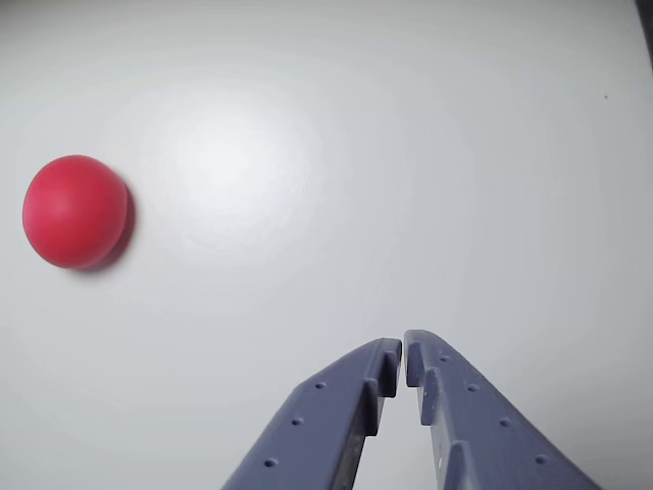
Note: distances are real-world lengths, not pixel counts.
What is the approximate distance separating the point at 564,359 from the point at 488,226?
0.292 feet

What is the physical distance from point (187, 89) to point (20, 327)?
18.4 cm

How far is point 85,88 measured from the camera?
29.9 cm

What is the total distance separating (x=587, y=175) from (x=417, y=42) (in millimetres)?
126

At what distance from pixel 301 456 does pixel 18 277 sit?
0.297 m

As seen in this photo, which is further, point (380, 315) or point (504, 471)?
point (380, 315)

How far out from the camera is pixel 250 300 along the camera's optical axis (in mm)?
292

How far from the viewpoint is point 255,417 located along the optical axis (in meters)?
0.287

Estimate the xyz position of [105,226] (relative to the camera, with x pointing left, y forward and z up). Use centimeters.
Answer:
(13.1, 25.2, 0.8)

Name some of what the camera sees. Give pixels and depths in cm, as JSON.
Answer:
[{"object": "red ball", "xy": [74, 212], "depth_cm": 23.5}]

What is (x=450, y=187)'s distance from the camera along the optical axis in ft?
0.989

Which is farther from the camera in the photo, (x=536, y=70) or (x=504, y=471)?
(x=536, y=70)

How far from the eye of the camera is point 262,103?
30.2 cm

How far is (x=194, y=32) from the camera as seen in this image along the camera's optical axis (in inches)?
11.97

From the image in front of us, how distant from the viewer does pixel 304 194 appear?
0.978 feet

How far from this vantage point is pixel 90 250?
248mm

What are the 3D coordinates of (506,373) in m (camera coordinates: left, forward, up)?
(-0.077, 0.294, -0.072)

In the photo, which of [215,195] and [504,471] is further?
[215,195]
